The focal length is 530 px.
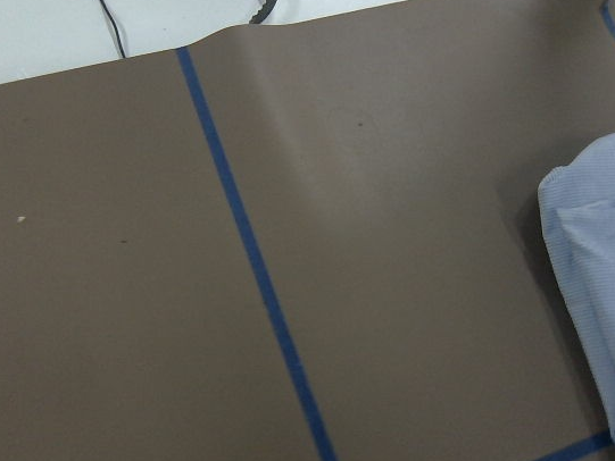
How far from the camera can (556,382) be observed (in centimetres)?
39.1

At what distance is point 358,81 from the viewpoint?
1.576 feet

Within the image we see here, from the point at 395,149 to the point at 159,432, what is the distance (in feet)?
0.947

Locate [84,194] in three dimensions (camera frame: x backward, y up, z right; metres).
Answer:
(-0.417, 0.028, -0.176)

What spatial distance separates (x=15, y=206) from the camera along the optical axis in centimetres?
40.8

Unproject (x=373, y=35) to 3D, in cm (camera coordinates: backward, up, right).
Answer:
(-50.2, 18.5, 6.2)

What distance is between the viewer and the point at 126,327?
14.98 inches

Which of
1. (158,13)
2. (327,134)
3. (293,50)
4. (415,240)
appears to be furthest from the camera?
(158,13)

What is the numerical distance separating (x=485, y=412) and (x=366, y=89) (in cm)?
28.6

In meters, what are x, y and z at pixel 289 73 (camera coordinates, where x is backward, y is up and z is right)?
(-0.477, 0.142, -0.016)

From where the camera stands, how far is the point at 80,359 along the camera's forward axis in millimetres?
369

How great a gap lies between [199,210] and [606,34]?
1.432 feet

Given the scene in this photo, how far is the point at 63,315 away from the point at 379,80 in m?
0.329

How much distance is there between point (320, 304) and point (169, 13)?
42.5cm

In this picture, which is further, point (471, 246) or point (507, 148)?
point (507, 148)

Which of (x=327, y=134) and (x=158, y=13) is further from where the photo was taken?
(x=158, y=13)

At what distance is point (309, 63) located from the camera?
0.483m

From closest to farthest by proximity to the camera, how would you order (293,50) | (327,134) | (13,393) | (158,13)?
(13,393) < (327,134) < (293,50) < (158,13)

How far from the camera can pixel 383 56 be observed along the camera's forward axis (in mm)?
493

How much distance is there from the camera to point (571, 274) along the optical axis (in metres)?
0.419

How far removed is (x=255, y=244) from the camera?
1.354 ft

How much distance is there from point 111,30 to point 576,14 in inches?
19.79
